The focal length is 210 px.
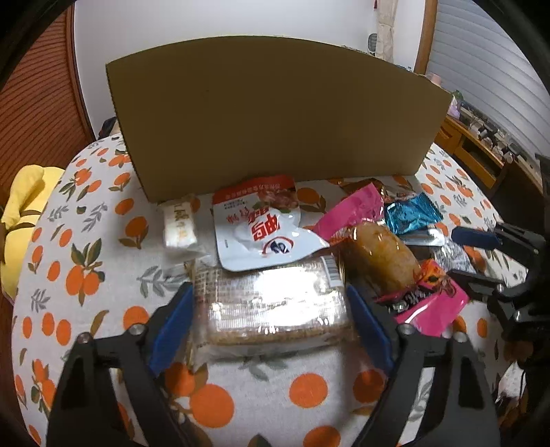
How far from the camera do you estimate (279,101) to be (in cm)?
12.1

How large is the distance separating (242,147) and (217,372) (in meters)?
0.146

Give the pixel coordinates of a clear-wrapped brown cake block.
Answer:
(272, 303)

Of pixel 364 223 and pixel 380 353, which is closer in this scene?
pixel 380 353

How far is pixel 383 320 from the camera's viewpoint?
7.5 centimetres

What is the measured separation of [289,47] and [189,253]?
0.142m

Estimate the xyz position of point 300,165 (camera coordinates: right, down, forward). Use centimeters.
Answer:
(2.3, -5.3, 17.3)

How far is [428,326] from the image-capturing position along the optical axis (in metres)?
0.084

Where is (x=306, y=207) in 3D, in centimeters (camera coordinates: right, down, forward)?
(2.7, -1.7, 17.0)

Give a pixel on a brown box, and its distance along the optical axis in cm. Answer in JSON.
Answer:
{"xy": [275, 117], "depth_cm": 13.0}

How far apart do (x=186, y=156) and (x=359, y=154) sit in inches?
5.91

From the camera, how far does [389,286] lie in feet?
0.340

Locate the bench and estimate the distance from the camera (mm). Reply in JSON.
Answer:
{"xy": [103, 261], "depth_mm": 121}

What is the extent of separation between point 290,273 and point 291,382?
61 mm

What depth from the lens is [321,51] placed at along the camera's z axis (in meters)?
0.094

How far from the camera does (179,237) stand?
0.126 metres

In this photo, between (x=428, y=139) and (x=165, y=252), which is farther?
(x=428, y=139)

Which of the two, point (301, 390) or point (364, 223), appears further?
point (364, 223)

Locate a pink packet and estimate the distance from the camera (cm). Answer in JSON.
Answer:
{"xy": [430, 306], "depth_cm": 9.1}

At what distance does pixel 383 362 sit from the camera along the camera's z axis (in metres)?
0.061

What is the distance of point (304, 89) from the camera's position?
0.381 ft
